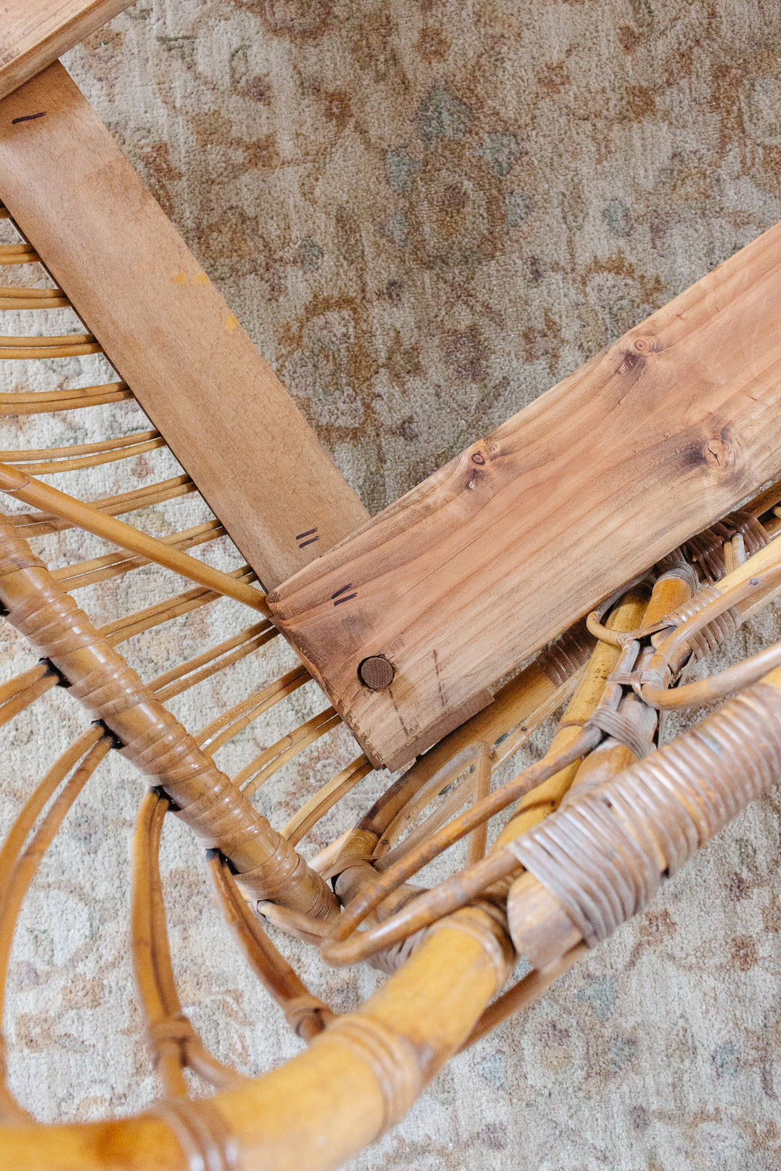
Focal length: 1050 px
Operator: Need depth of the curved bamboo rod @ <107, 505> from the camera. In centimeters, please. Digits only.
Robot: 50.6
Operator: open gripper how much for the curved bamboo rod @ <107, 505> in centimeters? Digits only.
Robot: 0.8
